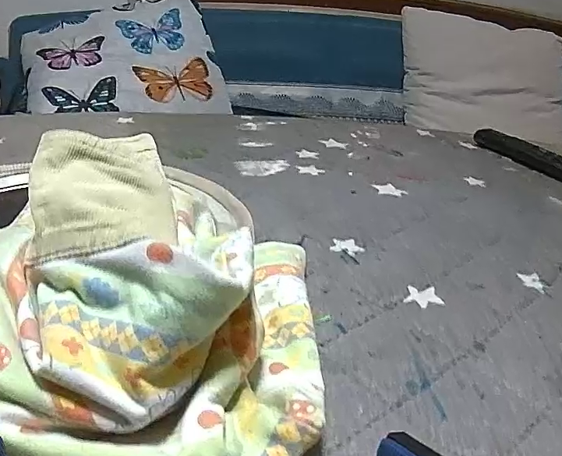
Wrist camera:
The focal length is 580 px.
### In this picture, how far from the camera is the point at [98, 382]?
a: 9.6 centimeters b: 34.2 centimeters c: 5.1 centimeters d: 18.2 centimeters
d: 18.2 centimeters

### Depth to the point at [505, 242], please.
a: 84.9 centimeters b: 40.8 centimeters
b: 40.8 centimeters

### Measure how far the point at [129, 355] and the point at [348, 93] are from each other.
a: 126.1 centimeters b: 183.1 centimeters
b: 183.1 centimeters

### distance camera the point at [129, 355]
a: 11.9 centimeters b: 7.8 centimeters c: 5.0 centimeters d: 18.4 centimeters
d: 18.4 centimeters

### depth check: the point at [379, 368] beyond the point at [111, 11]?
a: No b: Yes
a: No

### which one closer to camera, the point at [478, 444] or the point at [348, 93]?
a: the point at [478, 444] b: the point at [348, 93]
a: the point at [478, 444]

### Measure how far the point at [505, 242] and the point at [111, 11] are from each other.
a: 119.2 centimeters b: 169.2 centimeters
b: 169.2 centimeters

